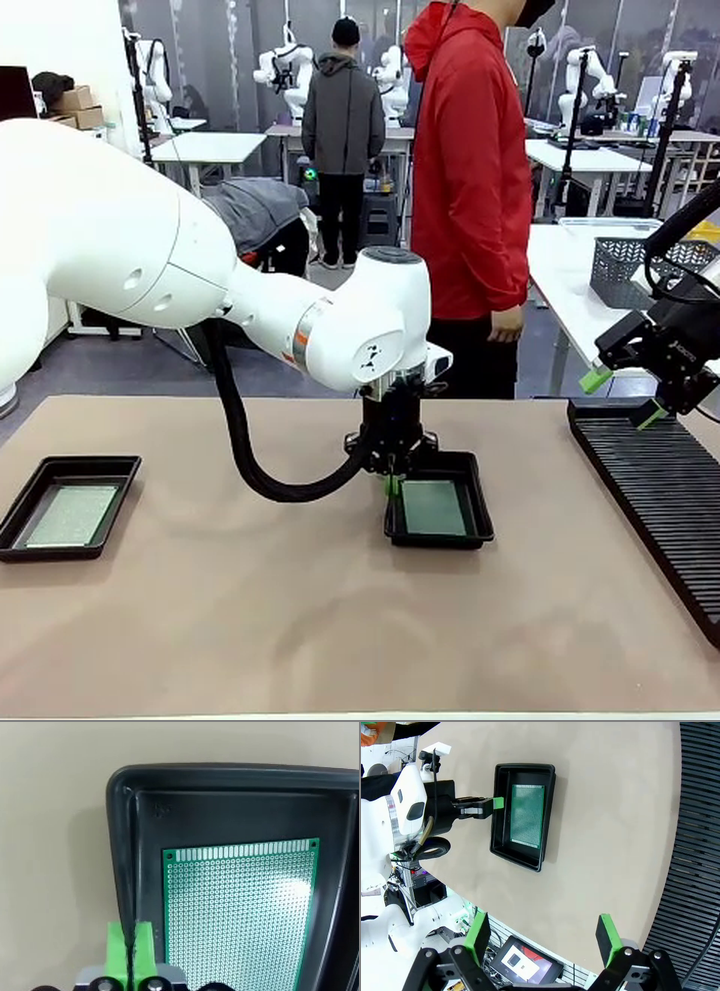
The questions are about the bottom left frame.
Query: Which is nearer in depth, the pale-green BCB at (238, 920) or pixel (34, 858)?
Result: Pixel (34, 858).
Query: Which has the larger depth value, pixel (12, 802) or pixel (315, 798)?
Result: Pixel (315, 798).
Query: Which one is more in the foreground, pixel (130, 956) or pixel (276, 724)?
Result: Pixel (130, 956).
Query: How far off is pixel (247, 926) from whoever took this picture?
Result: Roughly 18.8 cm.
